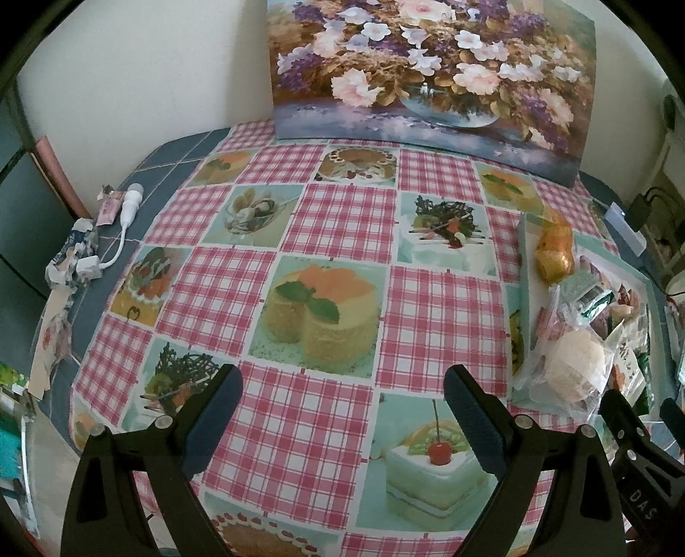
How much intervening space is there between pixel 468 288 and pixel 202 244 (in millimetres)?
320

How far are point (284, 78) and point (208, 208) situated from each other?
0.27 m

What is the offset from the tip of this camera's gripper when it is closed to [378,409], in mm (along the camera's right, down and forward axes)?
(30, 58, 65)

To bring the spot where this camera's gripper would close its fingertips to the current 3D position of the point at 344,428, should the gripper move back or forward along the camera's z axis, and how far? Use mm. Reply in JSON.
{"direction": "forward", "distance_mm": 58}

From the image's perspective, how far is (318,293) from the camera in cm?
25.4

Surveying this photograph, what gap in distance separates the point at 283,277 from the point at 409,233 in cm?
14.7

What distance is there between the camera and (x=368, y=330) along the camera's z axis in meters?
0.23

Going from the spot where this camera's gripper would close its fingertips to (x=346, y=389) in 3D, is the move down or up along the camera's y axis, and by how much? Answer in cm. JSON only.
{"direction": "down", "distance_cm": 4.4}

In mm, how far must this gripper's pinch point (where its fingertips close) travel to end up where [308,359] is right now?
98

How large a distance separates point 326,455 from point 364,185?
1.036 feet

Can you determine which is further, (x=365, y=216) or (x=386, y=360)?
(x=365, y=216)

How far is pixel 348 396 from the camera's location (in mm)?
203

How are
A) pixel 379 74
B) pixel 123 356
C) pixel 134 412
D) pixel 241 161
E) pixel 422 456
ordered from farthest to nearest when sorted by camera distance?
pixel 241 161, pixel 379 74, pixel 123 356, pixel 134 412, pixel 422 456

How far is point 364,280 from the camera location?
0.26 meters

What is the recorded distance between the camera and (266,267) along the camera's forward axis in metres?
0.27

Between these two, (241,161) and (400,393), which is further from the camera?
(241,161)

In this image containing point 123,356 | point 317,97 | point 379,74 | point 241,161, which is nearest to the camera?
point 123,356

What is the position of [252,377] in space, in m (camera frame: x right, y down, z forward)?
(-0.079, 0.074, 0.215)

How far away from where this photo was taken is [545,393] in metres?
0.15

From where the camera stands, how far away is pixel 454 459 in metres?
0.17

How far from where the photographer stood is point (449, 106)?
32.1 cm

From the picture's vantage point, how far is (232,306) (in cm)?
25.3

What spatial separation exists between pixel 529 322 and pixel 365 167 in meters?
0.30

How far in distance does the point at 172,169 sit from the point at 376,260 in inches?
19.37

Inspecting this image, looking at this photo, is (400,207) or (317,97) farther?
(317,97)

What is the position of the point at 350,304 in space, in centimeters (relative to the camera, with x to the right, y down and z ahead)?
(0.9, 1.0, 24.5)

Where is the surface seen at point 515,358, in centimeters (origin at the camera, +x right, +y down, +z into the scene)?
(16.4, 6.1, 20.4)
